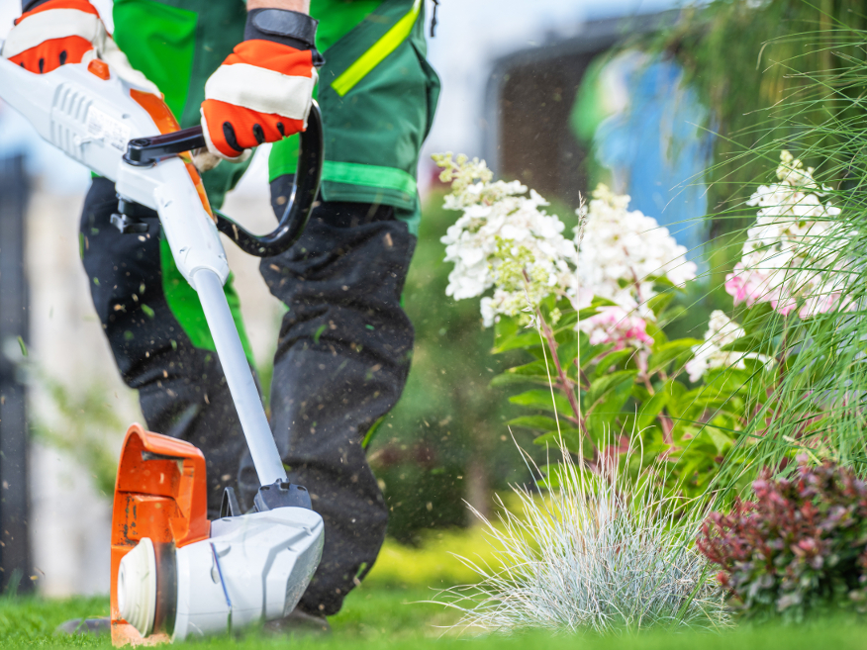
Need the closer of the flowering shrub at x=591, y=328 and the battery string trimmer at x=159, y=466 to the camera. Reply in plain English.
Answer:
The battery string trimmer, I think.
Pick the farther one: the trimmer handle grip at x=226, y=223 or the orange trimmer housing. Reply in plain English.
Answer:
Farther: the trimmer handle grip
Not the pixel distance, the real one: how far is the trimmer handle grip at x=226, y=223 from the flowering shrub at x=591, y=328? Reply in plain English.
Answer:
About 0.50 m.
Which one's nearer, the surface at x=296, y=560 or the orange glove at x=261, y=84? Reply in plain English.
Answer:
The surface at x=296, y=560 is nearer the lens.
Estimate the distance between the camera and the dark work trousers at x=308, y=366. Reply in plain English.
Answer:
About 1.68 m from the camera.
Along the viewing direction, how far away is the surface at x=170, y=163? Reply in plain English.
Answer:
It's about 1.47 m away.
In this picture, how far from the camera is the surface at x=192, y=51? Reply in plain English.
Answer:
1.78 m, roughly.
